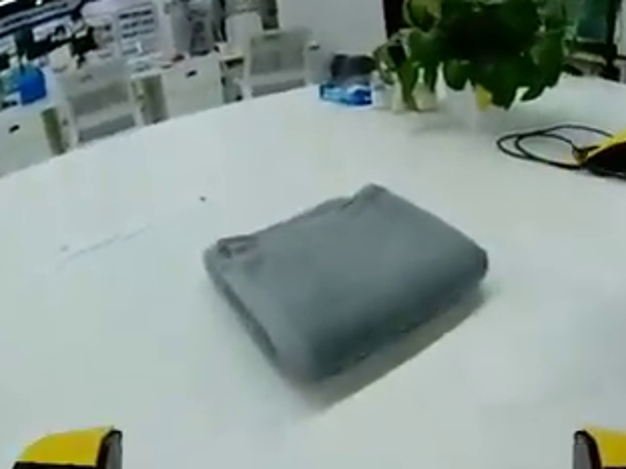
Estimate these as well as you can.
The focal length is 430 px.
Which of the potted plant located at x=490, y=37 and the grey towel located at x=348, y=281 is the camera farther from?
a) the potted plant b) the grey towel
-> a
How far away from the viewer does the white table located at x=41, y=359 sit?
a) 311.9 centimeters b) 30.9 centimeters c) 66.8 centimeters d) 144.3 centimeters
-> b
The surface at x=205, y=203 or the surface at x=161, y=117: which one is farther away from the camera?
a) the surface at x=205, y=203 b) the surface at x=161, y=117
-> b
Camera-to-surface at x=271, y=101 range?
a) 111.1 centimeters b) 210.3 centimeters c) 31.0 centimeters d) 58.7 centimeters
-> a
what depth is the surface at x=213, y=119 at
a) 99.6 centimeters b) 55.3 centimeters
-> a
